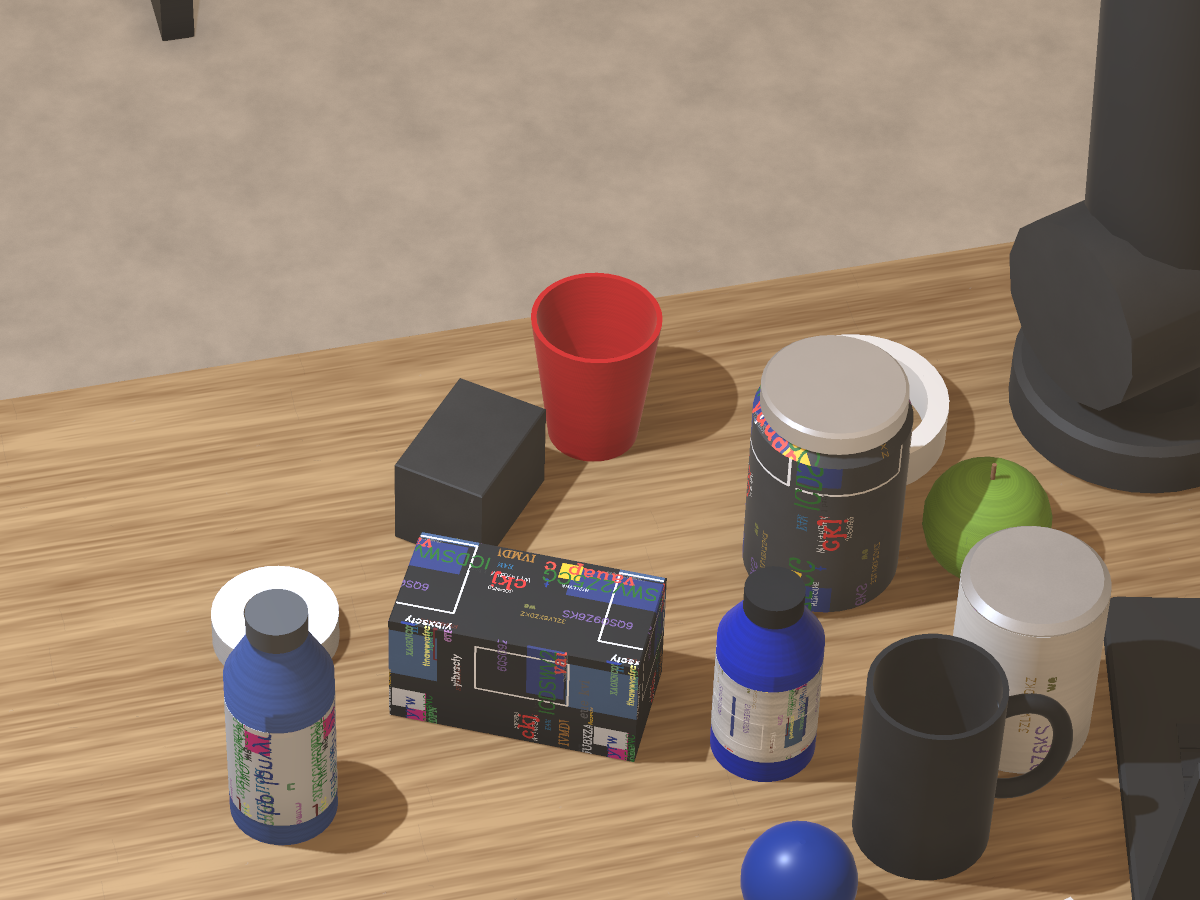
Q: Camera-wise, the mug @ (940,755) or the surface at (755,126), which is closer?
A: That would be the mug @ (940,755).
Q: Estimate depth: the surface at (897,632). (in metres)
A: Roughly 2.23m from the viewpoint.
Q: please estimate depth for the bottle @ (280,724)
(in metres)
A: Approximately 2.06m.
